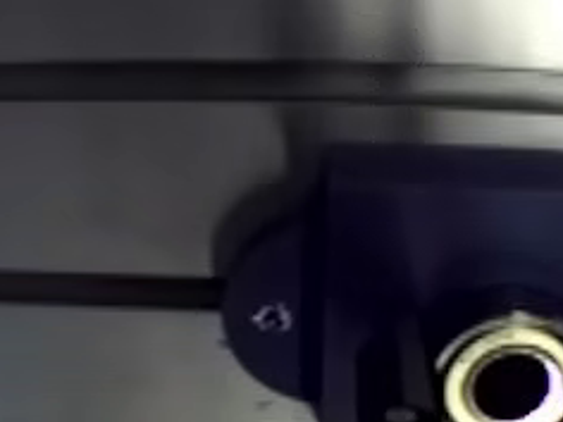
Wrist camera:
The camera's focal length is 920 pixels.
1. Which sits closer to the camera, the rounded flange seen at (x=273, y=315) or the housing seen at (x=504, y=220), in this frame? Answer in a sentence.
The housing is closer.
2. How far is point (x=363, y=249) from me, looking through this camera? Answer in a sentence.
That's 0.176 m.
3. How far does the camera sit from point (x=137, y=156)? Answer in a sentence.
Point (x=137, y=156) sits about 0.196 m away.
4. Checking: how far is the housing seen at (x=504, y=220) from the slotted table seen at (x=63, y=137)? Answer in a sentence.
They're about 0.095 m apart.
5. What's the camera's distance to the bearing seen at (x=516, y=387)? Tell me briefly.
Looks like 0.177 m.
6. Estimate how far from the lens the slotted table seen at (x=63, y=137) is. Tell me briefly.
Approximately 0.196 m.
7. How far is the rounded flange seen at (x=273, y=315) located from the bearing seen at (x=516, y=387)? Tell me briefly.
0.054 m
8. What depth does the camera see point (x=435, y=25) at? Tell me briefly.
Approximately 0.181 m.
